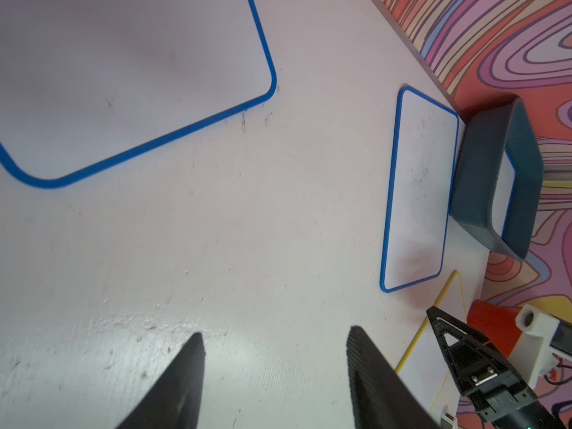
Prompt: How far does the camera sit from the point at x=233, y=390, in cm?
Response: 24.7 cm

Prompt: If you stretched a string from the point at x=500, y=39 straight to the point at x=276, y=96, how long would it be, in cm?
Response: 38.2 cm

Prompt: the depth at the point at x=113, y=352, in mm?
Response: 176 mm

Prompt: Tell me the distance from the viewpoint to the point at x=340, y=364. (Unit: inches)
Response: 13.8 in

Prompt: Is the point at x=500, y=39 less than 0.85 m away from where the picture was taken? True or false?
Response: True

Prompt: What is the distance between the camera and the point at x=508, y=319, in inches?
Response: 24.0 in

